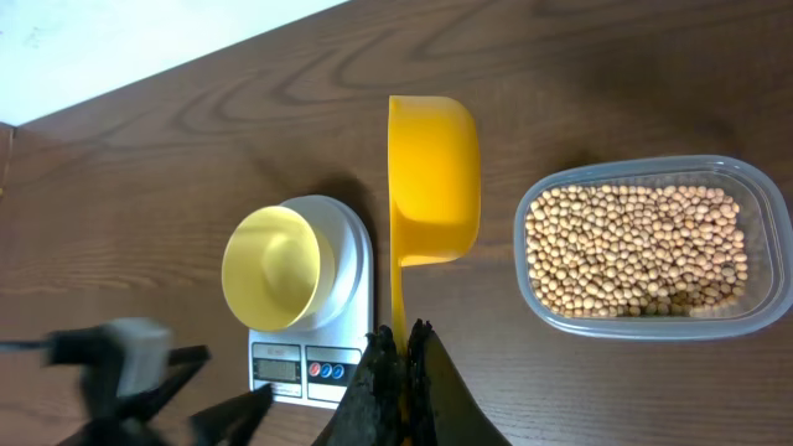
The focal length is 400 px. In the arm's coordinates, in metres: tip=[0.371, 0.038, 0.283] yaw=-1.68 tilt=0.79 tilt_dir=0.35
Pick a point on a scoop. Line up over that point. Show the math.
Scoop: pixel (434, 148)
Spot straight below the gripper: (528, 339)
Offset right in the image ≈ 0.010 m (as if seen from straight overhead; perspective puts the point's pixel left of the landing spot)
Offset up in the image ≈ 0.055 m
Image right, in the arm's axes = (cos(yaw), sin(yaw)) = (cos(-1.68), sin(-1.68)) = (-0.109, -0.994)
Image up, in the arm's axes = (-sin(yaw), cos(yaw)) = (0.994, -0.109)
Move = offset right · image right + offset up · image up = 0.010 · (-0.109, -0.994) + 0.055 · (0.994, -0.109) = (0.054, -0.016) m
New position = tip + move = (0.371, 0.038) + (0.054, -0.016) = (0.425, 0.022) m
Length of the move = √(0.054² + (-0.016)²) = 0.056 m
Already lined up (within 0.02 m)? 0.056 ≥ 0.02, so no
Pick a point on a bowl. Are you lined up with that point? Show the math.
Bowl: pixel (706, 171)
Spot straight below the gripper: (528, 339)
Offset right in the image ≈ 0.131 m
Offset up in the image ≈ 0.112 m
Image right, in the arm's axes = (cos(yaw), sin(yaw)) = (cos(-1.68), sin(-1.68)) = (-0.109, -0.994)
Image up, in the arm's axes = (-sin(yaw), cos(yaw)) = (0.994, -0.109)
Move = offset right · image right + offset up · image up = 0.131 · (-0.109, -0.994) + 0.112 · (0.994, -0.109) = (0.097, -0.142) m
New position = tip + move = (0.371, 0.038) + (0.097, -0.142) = (0.468, -0.104) m
Length of the move = √(0.097² + (-0.142)²) = 0.172 m
Lined up (within 0.02 m)? 0.172 ≥ 0.02, so no
